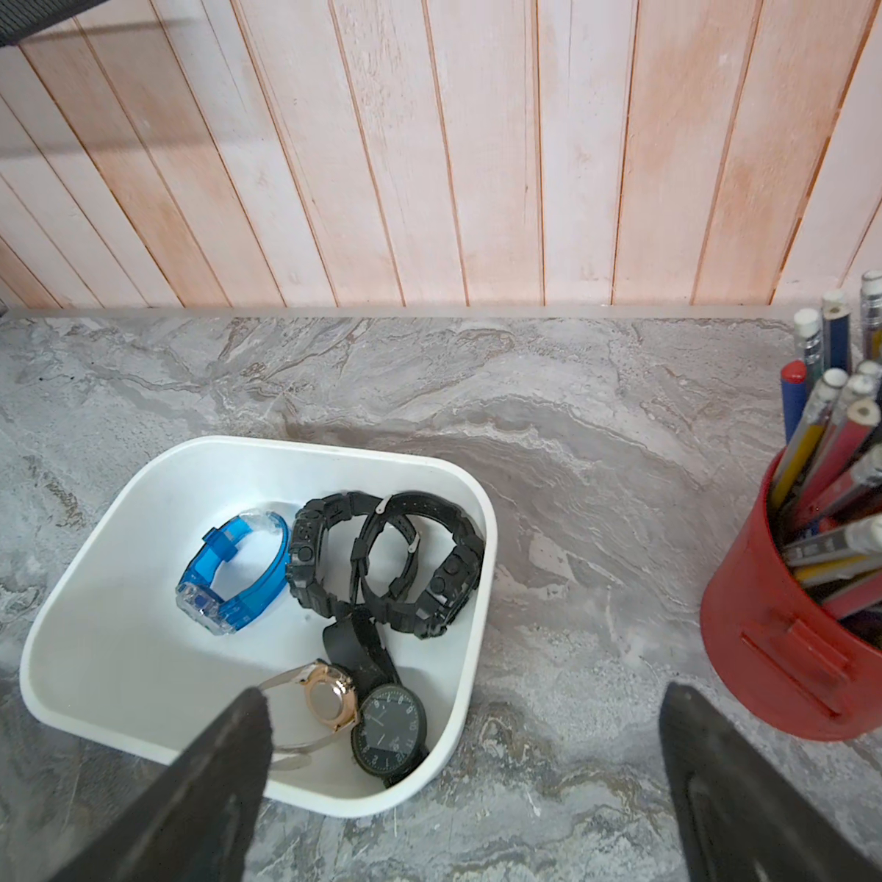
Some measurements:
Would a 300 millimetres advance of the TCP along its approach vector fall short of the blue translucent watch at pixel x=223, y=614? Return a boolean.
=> false
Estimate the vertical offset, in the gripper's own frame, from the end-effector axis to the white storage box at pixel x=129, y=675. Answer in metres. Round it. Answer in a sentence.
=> The TCP, moving up or down in the end effector's frame to center on the white storage box at pixel x=129, y=675, needs to go 0.16 metres down.
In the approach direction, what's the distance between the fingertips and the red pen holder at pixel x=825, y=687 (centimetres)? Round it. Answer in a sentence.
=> Along the tool axis, the red pen holder at pixel x=825, y=687 sits beyond the tool tip by 7 centimetres.
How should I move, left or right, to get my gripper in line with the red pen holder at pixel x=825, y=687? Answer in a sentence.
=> Relative to the gripper, the red pen holder at pixel x=825, y=687 is on the right.
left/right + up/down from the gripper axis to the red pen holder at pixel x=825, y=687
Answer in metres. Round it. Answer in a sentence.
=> In the gripper frame, pointing the fingers straight at the red pen holder at pixel x=825, y=687 calls for a shift of 0.13 metres right and 0.07 metres down.
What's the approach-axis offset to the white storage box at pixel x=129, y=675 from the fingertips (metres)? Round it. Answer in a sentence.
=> In the gripper's forward direction, the gap from the tips to the white storage box at pixel x=129, y=675 measures 0.14 metres.
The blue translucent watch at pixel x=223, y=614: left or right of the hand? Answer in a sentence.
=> With respect to the fingers, the blue translucent watch at pixel x=223, y=614 is located on the left.
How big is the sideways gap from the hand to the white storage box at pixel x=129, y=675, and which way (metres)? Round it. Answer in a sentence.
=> Laterally, the white storage box at pixel x=129, y=675 lies away from the gripper tips by 0.20 metres left.
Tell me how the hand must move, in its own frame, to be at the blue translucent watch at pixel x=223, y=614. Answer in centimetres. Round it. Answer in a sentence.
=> The hand-frame displacement from the fingertips to the blue translucent watch at pixel x=223, y=614 is 15 centimetres left, 13 centimetres down and 16 centimetres forward.
